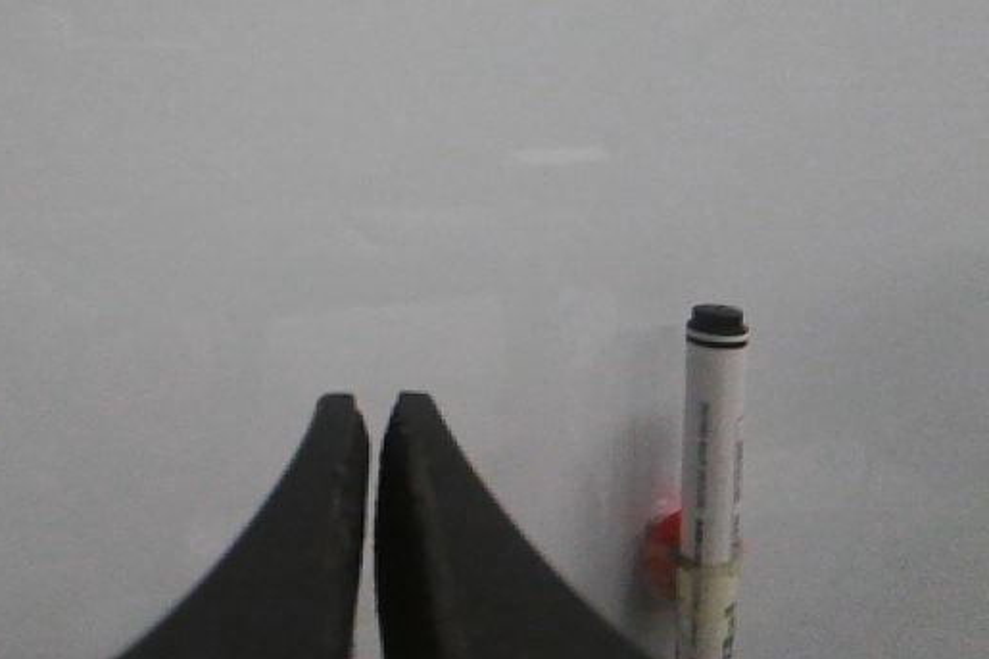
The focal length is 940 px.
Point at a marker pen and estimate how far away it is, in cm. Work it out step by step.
Location: (715, 481)
Edge pixels: (681, 496), (740, 498)
Apparent size = sqrt((740 - 681)^2 + (498 - 496)^2) = 59 px
Physical size: about 1.5 cm
Distance = focal length * physical size / apparent size = 940 * 1.5 / 59 = 23.9 cm
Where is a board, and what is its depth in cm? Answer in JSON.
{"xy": [242, 58], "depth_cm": 21.8}
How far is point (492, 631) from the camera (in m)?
0.068
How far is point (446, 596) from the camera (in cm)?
7.2
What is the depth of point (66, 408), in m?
0.222
